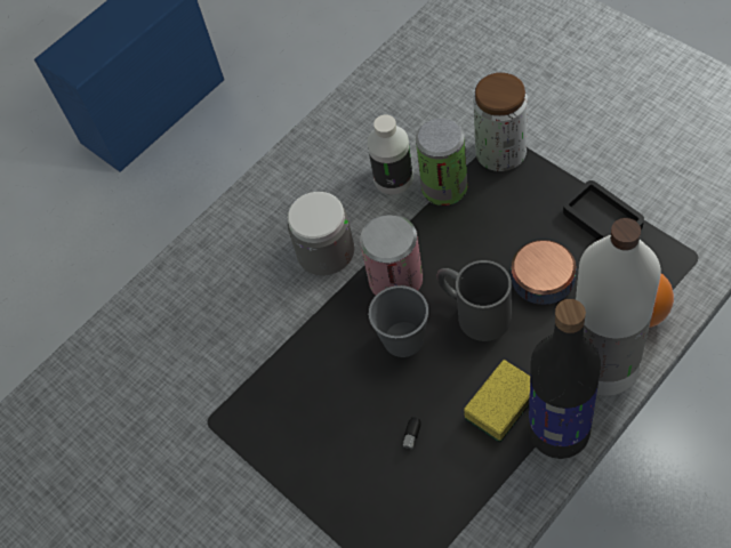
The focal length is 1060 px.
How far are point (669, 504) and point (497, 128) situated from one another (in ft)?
3.176

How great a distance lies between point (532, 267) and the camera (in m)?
1.405

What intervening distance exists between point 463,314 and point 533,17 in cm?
57.9

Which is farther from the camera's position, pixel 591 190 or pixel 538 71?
pixel 538 71

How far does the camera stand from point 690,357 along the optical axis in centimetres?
219.8

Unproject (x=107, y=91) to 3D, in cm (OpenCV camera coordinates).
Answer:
(-59.0, -41.7, 244.9)

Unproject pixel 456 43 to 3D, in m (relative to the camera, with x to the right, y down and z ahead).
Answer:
(0.143, -0.363, 1.676)

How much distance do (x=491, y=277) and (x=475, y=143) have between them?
236 millimetres

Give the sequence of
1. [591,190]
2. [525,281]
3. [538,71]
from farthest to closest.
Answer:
[538,71]
[591,190]
[525,281]

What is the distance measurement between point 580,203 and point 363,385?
40.3cm

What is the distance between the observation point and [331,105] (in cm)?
164.0

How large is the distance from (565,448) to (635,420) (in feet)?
3.039

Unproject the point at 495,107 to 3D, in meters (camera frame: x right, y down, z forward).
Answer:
(0.173, -0.222, 1.420)

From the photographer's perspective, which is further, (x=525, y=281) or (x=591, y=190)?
(x=591, y=190)

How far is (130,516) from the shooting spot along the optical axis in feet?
4.364

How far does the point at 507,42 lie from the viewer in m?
1.665

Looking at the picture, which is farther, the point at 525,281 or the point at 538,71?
the point at 538,71

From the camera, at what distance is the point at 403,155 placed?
1477mm

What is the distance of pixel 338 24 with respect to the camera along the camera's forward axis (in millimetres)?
2811

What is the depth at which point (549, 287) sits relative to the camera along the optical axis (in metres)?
1.387

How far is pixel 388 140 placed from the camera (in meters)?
1.454

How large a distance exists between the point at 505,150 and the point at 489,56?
23.6 cm

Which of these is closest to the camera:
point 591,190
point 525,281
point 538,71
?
point 525,281
